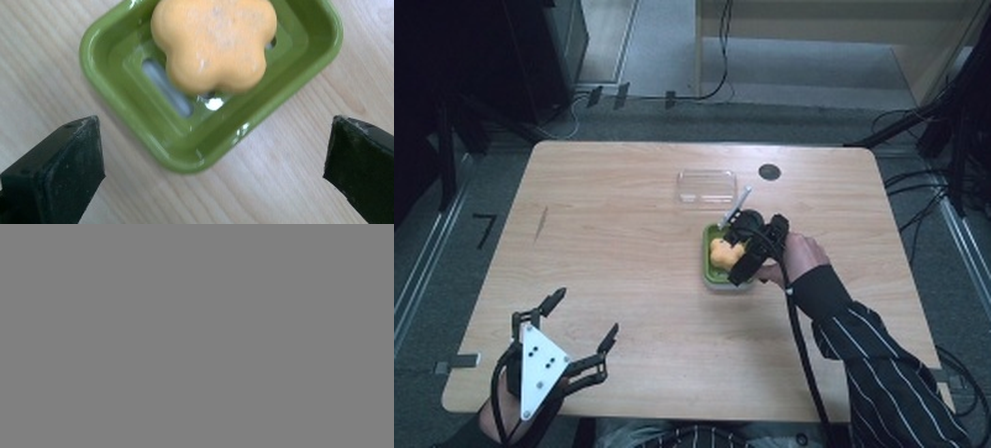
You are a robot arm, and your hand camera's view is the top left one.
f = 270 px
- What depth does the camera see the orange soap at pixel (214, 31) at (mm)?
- I'd estimate 123 millimeters.
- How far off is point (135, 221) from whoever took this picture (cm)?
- The depth is 16.5 centimeters.
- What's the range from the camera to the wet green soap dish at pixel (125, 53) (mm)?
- It's 149 millimeters away.
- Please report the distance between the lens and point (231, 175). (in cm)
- It's roughly 17.3 centimeters from the lens.
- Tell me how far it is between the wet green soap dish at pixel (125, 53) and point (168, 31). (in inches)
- Around 1.5 inches, point to point.
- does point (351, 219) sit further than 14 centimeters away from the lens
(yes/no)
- Yes.
